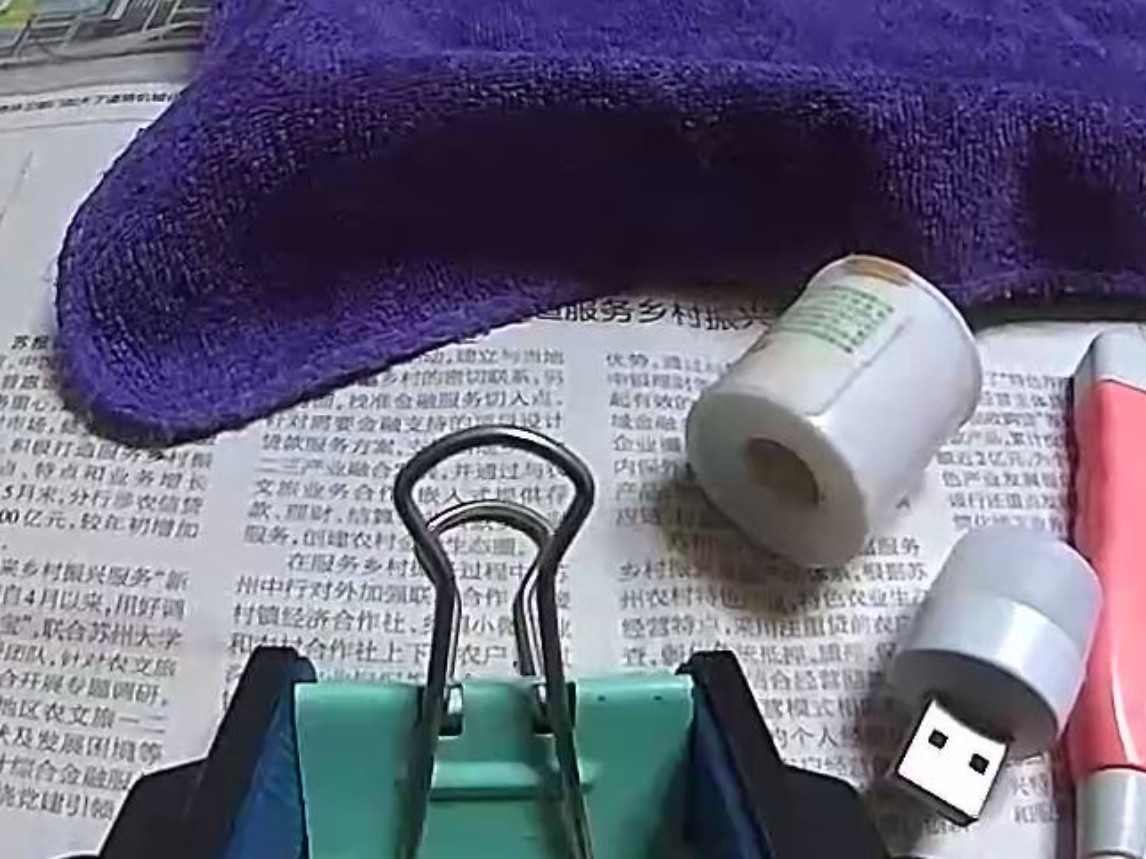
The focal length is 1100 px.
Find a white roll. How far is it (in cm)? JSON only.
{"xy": [831, 405], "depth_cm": 12.5}
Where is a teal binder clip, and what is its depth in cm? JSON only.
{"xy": [483, 797], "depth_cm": 10.7}
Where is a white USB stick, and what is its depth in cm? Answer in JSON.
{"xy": [991, 663], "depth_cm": 11.2}
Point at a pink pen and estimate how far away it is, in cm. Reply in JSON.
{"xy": [1116, 592], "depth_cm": 12.7}
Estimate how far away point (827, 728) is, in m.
0.127
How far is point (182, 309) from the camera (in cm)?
15.4
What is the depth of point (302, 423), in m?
0.156
